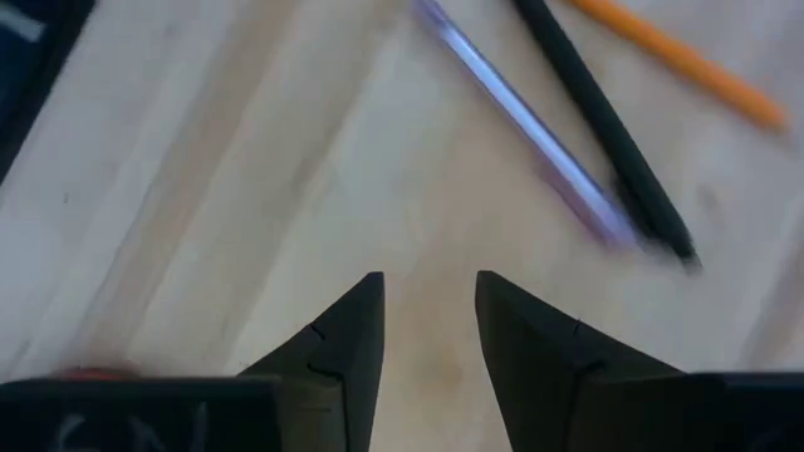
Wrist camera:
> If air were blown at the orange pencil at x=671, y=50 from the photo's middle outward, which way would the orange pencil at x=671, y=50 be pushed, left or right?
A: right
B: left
A
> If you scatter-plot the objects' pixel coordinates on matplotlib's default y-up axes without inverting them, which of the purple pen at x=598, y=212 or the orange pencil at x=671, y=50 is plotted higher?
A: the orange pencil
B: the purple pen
B
